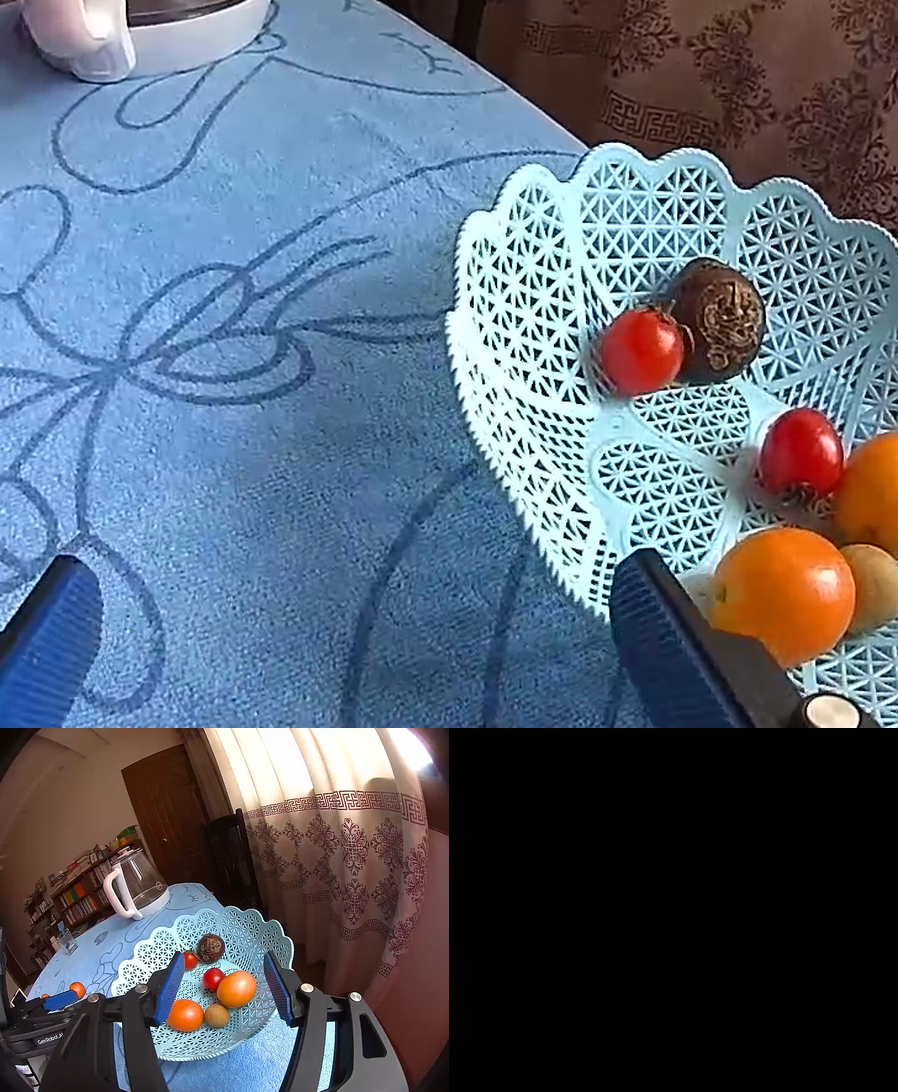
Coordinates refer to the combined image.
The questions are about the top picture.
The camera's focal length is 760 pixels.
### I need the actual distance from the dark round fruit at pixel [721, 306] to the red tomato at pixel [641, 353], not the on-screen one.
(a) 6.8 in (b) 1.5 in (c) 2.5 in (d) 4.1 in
b

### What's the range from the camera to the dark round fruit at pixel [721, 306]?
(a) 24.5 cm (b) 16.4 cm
a

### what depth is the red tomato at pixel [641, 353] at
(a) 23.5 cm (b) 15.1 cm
a

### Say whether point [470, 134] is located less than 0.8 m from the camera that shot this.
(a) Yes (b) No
a

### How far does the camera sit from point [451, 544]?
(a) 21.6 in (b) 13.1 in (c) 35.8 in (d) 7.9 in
d

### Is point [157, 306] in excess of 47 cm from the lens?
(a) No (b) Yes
a

